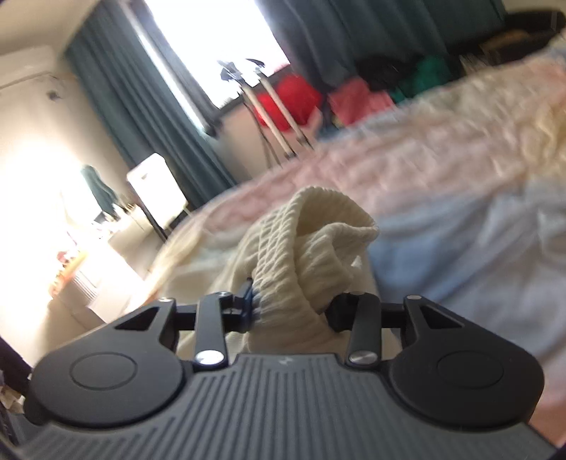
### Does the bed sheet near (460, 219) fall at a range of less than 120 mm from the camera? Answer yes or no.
No

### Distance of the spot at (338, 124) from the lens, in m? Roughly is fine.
Roughly 1.34 m.

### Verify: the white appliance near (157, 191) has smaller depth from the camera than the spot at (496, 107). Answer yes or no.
No

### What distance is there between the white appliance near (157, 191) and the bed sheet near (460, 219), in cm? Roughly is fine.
They're about 150 cm apart.

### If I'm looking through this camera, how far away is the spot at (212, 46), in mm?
1546 mm, roughly.

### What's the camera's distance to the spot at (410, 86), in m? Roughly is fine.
1.01 m.

